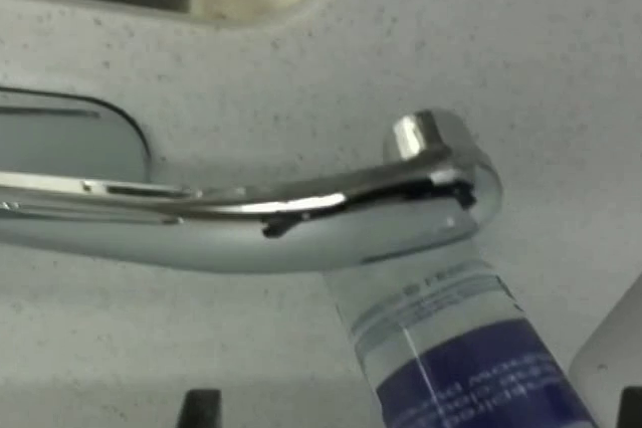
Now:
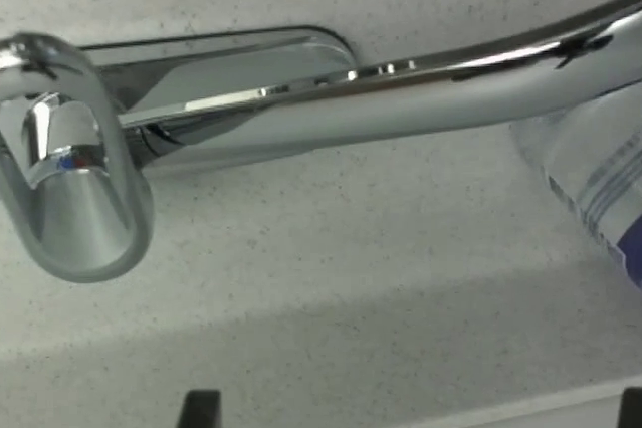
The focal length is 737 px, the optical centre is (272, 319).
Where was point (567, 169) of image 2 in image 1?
[348, 298]
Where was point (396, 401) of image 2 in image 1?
out of view
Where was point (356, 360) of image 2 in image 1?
out of view
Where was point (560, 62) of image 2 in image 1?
[266, 232]
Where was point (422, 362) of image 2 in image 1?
out of view
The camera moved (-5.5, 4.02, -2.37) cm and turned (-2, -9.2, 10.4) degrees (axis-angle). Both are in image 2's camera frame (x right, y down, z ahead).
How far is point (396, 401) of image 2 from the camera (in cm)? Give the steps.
Same point in image 1: out of view, so can't triangulate
Estimated depth ≈ 39.0 cm
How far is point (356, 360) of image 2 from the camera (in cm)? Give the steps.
Same point in image 1: out of view, so can't triangulate
Estimated depth ≈ 41.1 cm
